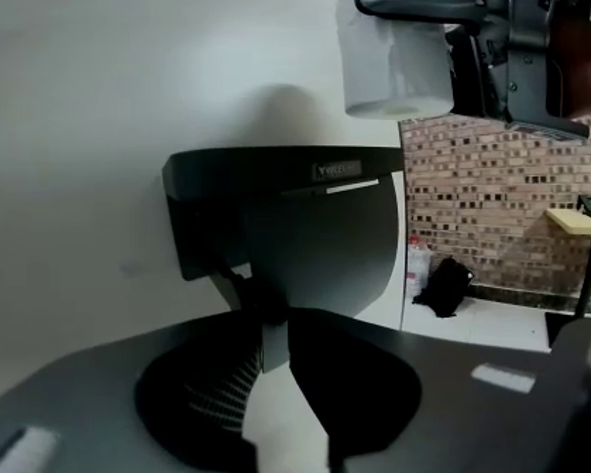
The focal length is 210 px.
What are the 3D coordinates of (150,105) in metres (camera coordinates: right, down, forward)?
(-0.115, -0.103, 0.127)

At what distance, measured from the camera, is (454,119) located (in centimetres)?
146.5

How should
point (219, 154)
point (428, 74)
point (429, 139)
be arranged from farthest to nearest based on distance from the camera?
1. point (429, 139)
2. point (428, 74)
3. point (219, 154)

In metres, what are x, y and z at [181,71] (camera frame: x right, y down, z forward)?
(-0.097, -0.141, 0.134)

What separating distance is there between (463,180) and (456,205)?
217 mm

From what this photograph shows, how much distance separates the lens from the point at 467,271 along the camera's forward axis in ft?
4.77

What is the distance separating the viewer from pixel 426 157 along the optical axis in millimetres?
1747

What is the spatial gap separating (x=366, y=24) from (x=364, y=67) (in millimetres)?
31

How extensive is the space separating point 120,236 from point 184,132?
0.10 metres

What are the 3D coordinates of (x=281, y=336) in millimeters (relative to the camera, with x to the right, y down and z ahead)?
(-7, 57, 118)

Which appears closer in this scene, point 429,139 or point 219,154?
point 219,154

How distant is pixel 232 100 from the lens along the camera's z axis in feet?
0.55

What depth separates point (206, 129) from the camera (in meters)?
0.16

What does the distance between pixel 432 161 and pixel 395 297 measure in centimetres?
184.7

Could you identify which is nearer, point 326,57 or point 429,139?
point 326,57

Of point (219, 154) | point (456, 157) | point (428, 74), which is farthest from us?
point (456, 157)

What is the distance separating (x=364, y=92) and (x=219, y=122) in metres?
0.12

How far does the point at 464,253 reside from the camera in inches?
59.76

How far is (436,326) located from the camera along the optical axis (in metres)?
1.43

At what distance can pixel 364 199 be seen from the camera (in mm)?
140

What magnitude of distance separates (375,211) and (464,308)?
1864 millimetres

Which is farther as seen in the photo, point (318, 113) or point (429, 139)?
point (429, 139)

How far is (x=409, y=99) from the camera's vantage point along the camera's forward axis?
4.49 inches
